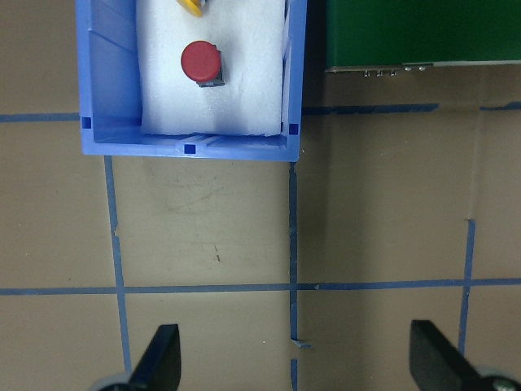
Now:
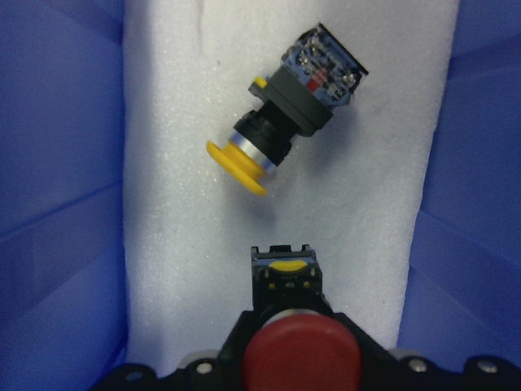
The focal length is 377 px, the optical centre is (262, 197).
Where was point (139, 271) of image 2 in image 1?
[146, 68]
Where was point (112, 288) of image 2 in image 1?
[134, 75]
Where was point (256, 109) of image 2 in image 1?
out of view
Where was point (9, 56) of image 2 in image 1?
out of view
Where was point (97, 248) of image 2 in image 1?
[125, 45]
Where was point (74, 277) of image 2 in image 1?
[116, 48]
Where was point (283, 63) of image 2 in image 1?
out of view
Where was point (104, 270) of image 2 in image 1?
[129, 61]
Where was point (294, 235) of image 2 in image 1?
[221, 45]
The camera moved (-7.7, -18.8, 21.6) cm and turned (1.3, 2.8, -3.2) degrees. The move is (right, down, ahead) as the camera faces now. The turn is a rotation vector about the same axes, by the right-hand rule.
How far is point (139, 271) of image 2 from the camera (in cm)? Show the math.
Match in image 1: (146, 68)
Lens distortion: small
Corrected for the turn = (146, 68) rotated by (-1.3, -2.8, 3.2) degrees = (134, 69)
Parallax in y = 69 − 271 = -202 px
Pixels from centre = 69 − 197 = -128 px
Depth = (focal length × move down − pixels from centre × move ahead) / parallax = (377 × (-18.8) − (-128) × 21.6) / (-202) = (-7087.6 − (-2764.8)) / (-202) = -4322.8 / (-202) = 21.4 cm
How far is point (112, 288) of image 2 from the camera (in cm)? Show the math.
Match in image 1: (134, 75)
Lens distortion: small
Corrected for the turn = (134, 75) rotated by (-1.3, -2.8, 3.2) degrees = (121, 75)
Parallax in y = 75 − 288 = -213 px
Pixels from centre = 75 − 197 = -122 px
Depth = (focal length × move down − pixels from centre × move ahead) / parallax = (377 × (-18.8) − (-122) × 21.6) / (-213) = (-7087.6 − (-2635.2)) / (-213) = -4452.4 / (-213) = 20.9 cm
